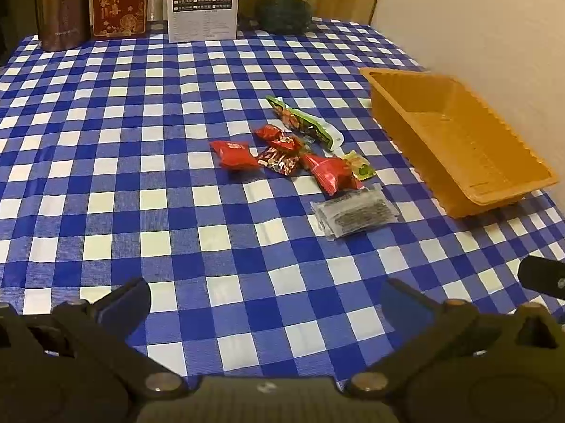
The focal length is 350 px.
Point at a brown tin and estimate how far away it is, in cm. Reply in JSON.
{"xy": [61, 8], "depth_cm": 49.6}
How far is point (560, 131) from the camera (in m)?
0.399
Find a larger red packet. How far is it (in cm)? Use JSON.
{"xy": [330, 173], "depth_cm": 35.5}
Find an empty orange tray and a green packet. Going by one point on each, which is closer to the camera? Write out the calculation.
Empty orange tray: at (460, 142), depth: about 49.3 cm
Green packet: at (304, 124), depth: about 42.7 cm
Compare the depths: 42.7 < 49.3
Answer: green packet
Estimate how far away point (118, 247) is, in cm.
29.7
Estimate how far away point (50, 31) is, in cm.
51.7
